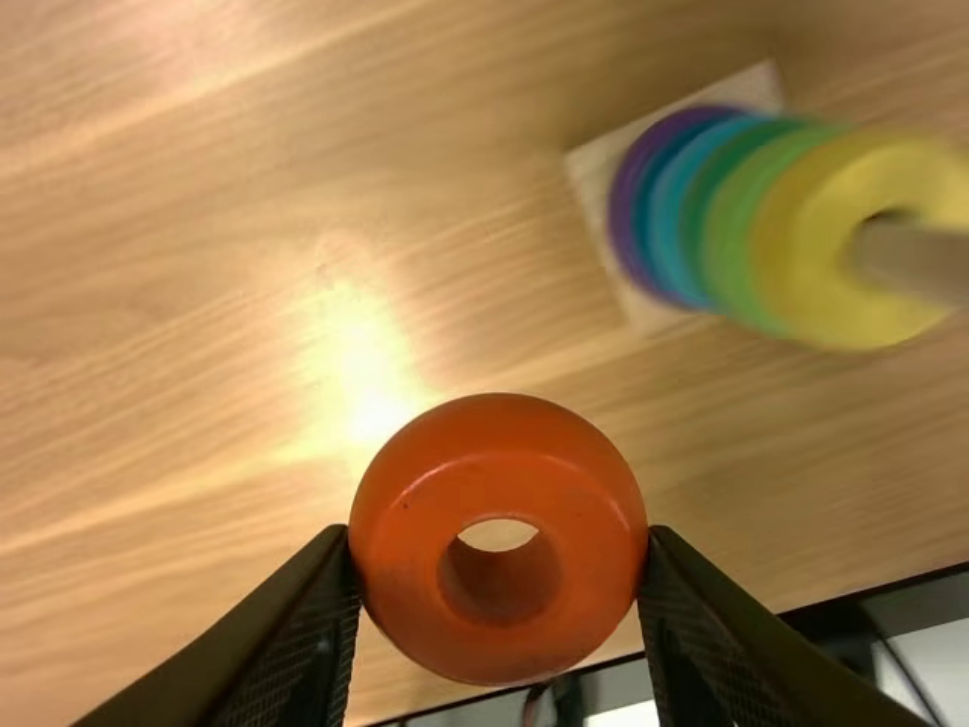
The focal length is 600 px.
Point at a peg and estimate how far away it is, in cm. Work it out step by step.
Location: (916, 262)
Edge pixels: (907, 291), (920, 229)
Size in pixels = sqrt((920 - 907)^2 + (291 - 229)^2) = 63 px
Real size: about 1.2 cm
Depth = focal length * real size / size in pixels = 600 * 1.2 / 63 = 11.4 cm
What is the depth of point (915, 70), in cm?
24.2
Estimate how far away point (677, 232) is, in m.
0.178
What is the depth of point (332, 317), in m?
0.271
